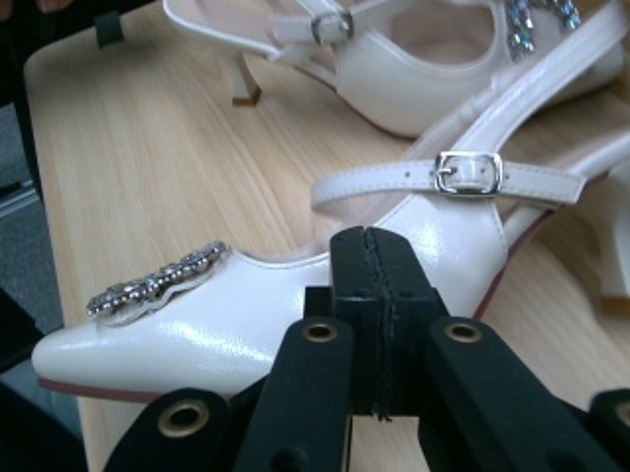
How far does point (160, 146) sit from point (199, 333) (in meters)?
0.184

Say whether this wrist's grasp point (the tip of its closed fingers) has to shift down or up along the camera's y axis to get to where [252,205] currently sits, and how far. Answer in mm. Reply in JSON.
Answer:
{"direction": "up", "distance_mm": 22}

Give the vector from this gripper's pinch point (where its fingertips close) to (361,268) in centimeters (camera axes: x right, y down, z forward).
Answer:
(-0.3, 0.0, -2.2)

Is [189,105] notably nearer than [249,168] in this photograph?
No

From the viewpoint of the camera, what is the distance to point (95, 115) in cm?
29.0

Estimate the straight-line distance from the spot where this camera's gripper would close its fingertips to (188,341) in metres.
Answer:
0.049

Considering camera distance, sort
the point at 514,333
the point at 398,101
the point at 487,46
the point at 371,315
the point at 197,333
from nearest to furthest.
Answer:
the point at 371,315, the point at 197,333, the point at 514,333, the point at 398,101, the point at 487,46

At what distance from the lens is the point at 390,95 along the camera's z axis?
0.674ft

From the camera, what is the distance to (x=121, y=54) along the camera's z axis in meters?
0.328

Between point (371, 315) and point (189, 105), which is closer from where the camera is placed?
point (371, 315)

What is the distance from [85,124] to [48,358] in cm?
21.8

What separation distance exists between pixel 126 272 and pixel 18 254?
3.468ft

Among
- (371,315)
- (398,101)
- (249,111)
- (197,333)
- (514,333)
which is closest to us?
(371,315)

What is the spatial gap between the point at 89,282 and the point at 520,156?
0.225m

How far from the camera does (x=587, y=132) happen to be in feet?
0.700

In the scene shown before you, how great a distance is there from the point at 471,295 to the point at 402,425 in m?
0.067

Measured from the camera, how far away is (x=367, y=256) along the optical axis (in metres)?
0.095

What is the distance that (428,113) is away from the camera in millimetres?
208

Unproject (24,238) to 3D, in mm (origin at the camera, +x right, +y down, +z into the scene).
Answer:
(-724, 7, 1087)

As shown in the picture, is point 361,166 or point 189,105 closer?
point 361,166

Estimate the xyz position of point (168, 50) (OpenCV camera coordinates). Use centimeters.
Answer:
(-10.8, -13.8, 32.0)

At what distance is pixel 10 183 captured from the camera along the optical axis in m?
1.158

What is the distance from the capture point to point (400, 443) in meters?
0.151

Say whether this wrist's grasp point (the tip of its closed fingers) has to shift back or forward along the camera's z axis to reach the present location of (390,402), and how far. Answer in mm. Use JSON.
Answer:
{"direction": "back", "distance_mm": 34}

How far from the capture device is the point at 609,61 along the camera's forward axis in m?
0.203

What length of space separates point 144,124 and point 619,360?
10.97 inches

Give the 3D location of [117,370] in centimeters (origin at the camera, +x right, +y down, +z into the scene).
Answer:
(-5.0, 3.4, 11.0)
